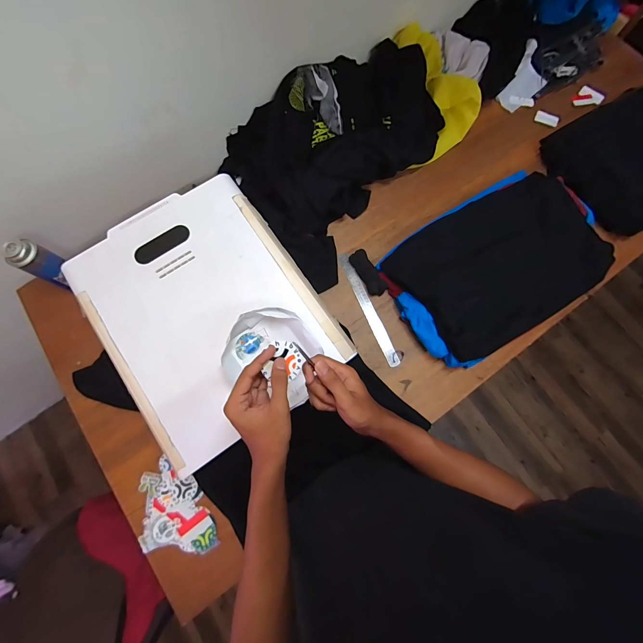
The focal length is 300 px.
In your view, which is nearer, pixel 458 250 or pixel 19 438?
pixel 458 250

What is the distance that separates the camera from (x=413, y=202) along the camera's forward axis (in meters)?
0.867

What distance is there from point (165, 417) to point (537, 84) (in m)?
1.342

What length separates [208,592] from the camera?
24.29 inches

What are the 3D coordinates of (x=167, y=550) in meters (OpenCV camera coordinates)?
(-0.328, 0.486, 0.644)

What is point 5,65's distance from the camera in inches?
22.20

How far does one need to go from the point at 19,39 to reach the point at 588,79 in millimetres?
1455

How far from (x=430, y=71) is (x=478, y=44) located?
0.211 m

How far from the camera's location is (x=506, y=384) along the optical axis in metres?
1.509

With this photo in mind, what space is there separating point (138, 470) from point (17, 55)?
865 mm

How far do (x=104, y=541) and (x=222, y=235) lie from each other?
35.29 inches

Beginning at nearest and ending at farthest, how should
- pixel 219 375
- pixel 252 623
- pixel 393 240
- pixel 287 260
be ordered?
pixel 252 623 < pixel 219 375 < pixel 287 260 < pixel 393 240

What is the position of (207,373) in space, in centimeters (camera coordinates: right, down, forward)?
(-21.6, 9.8, 57.2)

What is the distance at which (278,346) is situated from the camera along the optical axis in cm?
39.3

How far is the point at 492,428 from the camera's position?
1.475 meters

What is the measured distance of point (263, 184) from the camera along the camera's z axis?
812 mm

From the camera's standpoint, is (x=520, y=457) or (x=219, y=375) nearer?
(x=219, y=375)

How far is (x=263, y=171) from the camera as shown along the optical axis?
800 millimetres

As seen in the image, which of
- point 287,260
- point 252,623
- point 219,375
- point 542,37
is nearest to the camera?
point 252,623

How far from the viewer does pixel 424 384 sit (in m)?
0.748

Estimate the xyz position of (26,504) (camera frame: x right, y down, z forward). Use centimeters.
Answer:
(-131.6, 81.8, 135.3)

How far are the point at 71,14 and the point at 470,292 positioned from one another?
3.314 feet

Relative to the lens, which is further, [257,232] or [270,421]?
[257,232]
